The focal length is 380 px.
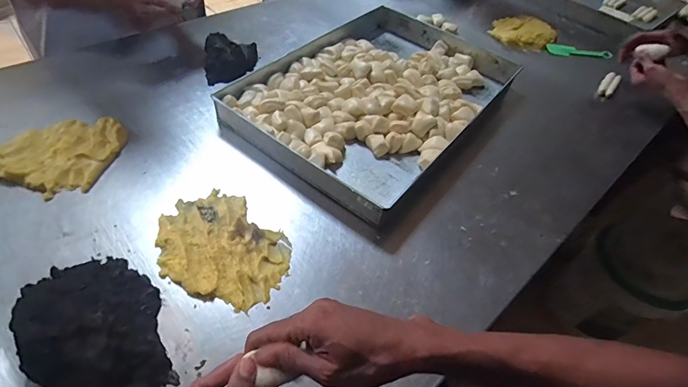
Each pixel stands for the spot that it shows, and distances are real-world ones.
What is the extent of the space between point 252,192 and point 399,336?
1.305 feet

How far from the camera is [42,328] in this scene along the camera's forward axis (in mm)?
407

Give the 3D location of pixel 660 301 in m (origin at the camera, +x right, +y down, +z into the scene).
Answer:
(0.981, 0.334, 1.239)

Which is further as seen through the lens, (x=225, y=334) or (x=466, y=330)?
(x=466, y=330)

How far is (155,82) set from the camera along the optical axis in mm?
830

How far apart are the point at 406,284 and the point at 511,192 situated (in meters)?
0.299

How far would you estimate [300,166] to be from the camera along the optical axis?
0.650 meters

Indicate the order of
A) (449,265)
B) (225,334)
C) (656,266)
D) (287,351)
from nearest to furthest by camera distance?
(287,351), (225,334), (449,265), (656,266)

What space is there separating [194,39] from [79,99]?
0.311m

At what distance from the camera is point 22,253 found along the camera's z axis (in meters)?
0.517

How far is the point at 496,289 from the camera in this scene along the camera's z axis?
0.587m

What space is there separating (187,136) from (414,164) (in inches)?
17.47

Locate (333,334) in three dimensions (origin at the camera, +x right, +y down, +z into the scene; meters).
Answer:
(-0.009, 0.120, 0.323)

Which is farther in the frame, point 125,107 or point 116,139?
point 125,107

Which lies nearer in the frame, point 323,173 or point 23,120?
point 323,173

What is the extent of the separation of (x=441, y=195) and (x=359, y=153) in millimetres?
175

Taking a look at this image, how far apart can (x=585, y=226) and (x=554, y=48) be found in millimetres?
526

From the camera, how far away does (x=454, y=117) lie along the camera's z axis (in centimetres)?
78.5

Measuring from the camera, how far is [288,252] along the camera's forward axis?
1.881 feet

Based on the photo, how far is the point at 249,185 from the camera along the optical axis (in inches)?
25.73

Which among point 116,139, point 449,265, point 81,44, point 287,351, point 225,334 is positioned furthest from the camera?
point 81,44

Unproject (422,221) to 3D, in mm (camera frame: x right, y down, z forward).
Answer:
(129, 47, 641)

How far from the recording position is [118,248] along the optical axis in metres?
0.543
